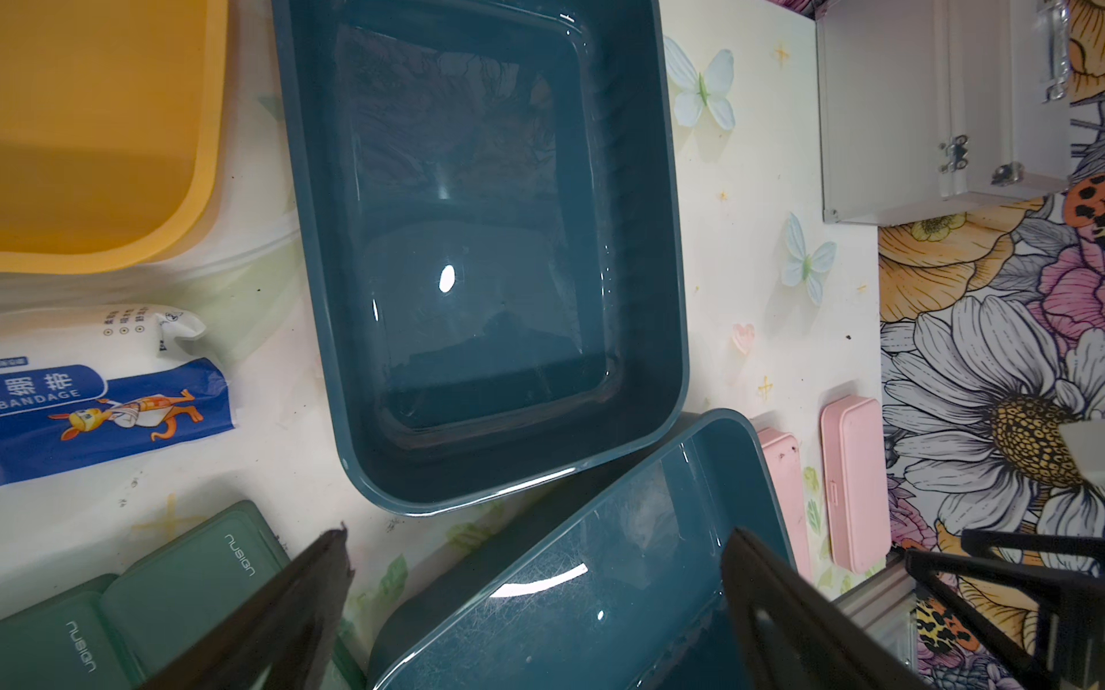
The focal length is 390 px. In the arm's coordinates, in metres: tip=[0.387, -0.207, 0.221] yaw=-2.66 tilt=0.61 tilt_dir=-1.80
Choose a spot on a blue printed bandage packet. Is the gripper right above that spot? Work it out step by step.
Blue printed bandage packet: pixel (109, 386)
Going straight down, the gripper lands at: (424, 402)
Error right in the image ≈ -0.154 m
Error up in the image ≈ 0.024 m
Image right, in the arm's axes = (cos(yaw), sin(yaw)) = (cos(-2.66), sin(-2.66)) = (-0.886, -0.463)
Image up, in the arm's axes = (-sin(yaw), cos(yaw)) = (0.463, -0.886)
Move = error right × image right + error up × image up = -0.154 × (-0.886, -0.463) + 0.024 × (0.463, -0.886) = (0.148, 0.050) m
Goal = tip + move = (0.387, -0.207) + (0.148, 0.050) = (0.535, -0.157) m
Length of the move = √(0.148² + 0.050²) = 0.156 m
Lined up (within 0.02 m)? 0.156 ≥ 0.02, so no
